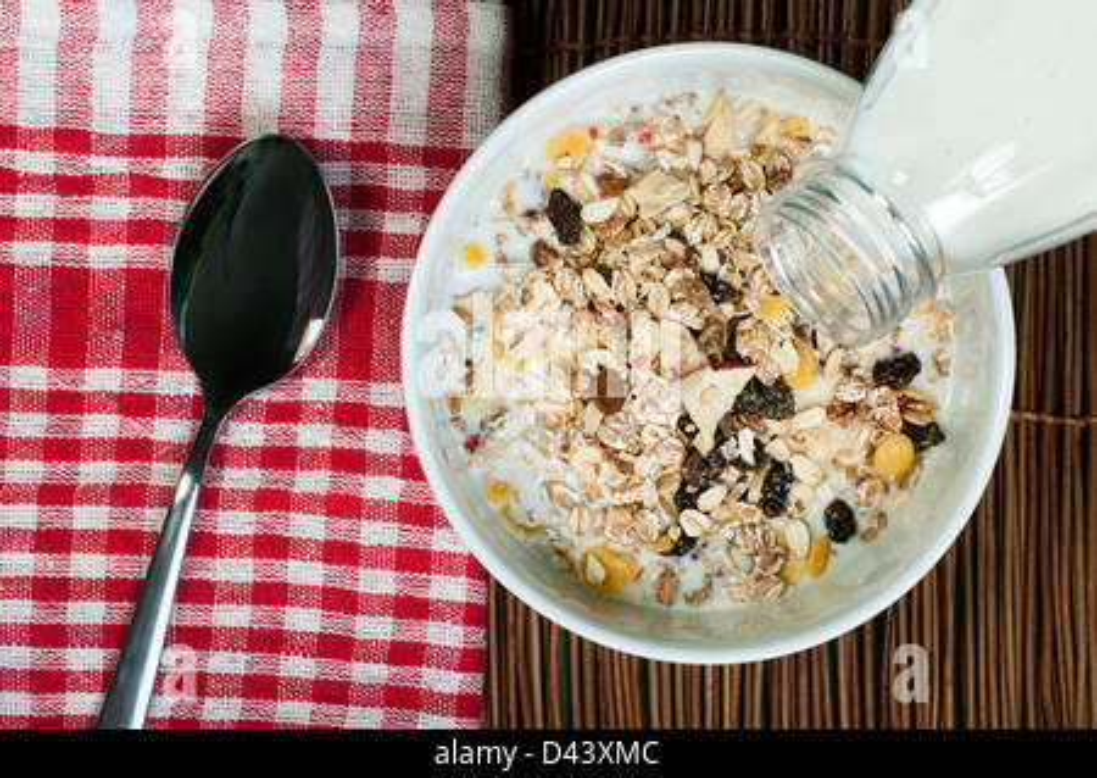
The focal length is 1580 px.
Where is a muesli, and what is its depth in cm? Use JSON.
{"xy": [676, 369], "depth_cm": 39.2}
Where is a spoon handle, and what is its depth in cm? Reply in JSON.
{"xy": [157, 596], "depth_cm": 40.6}
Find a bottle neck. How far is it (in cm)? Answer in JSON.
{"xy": [847, 252], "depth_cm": 37.3}
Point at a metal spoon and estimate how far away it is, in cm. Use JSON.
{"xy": [230, 345], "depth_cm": 40.4}
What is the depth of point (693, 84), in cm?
39.3
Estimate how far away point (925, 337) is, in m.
0.398
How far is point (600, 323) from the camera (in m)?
0.393
